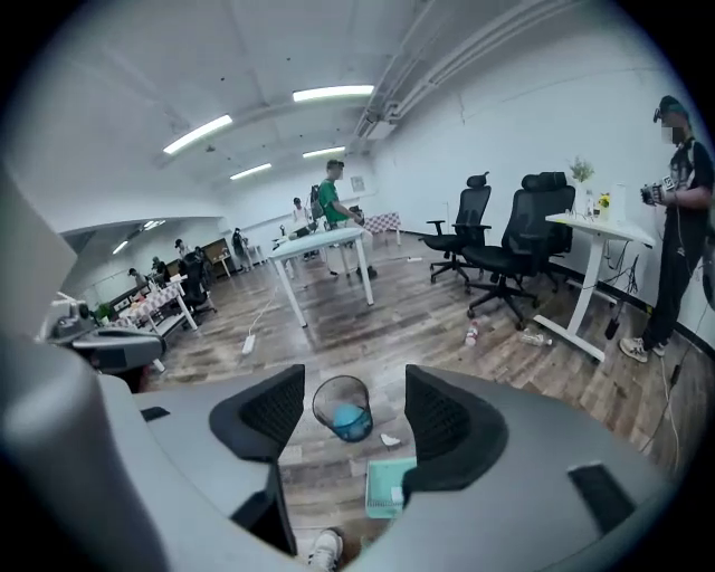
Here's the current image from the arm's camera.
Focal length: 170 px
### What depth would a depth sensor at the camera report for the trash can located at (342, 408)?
About 0.72 m.

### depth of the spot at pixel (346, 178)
About 5.28 m.

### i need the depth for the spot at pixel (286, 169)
About 4.74 m.

